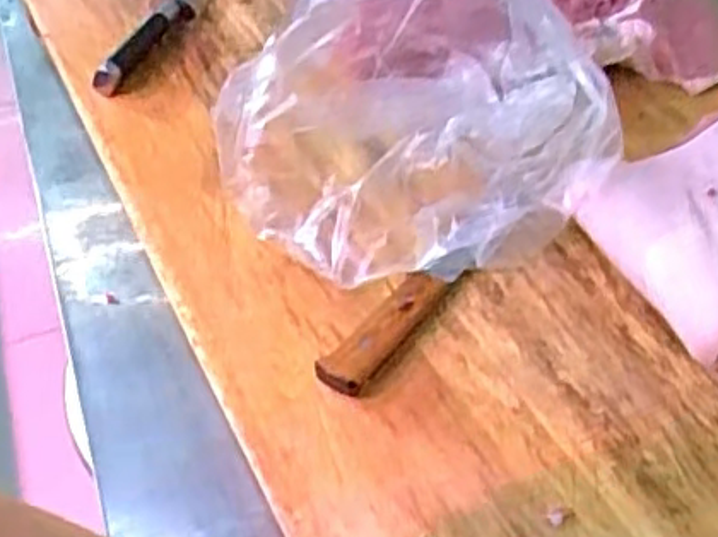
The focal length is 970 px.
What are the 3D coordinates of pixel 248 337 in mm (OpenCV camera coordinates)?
(-77, 48, 678)

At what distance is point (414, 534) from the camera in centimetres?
56.5

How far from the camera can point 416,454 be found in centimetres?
60.6

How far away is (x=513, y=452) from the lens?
60.6 cm

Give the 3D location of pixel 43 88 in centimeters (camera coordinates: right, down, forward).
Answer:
(-31.7, -18.1, 98.3)

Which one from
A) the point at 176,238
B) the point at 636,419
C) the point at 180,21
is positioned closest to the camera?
the point at 636,419

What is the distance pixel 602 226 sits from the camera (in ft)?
2.26

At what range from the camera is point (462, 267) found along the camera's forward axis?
2.267ft

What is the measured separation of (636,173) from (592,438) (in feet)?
0.66

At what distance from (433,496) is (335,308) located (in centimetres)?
16.0

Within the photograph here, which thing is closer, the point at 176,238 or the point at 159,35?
the point at 176,238

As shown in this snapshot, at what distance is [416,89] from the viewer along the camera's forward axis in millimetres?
766

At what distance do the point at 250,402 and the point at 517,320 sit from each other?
0.19 m

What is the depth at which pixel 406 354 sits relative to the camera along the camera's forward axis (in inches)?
25.67

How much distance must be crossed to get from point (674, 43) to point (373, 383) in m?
0.44

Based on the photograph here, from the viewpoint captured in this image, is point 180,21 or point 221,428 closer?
point 221,428

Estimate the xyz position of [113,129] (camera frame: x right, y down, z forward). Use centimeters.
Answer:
(-21.1, -12.0, 84.2)

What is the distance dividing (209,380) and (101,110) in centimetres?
32.8

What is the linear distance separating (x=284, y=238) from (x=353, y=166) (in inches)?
4.04

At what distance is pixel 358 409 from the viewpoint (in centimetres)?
62.7

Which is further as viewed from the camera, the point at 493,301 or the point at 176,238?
the point at 176,238

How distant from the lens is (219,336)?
67.2cm

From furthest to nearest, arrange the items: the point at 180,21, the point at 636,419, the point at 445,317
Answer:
the point at 180,21 → the point at 445,317 → the point at 636,419
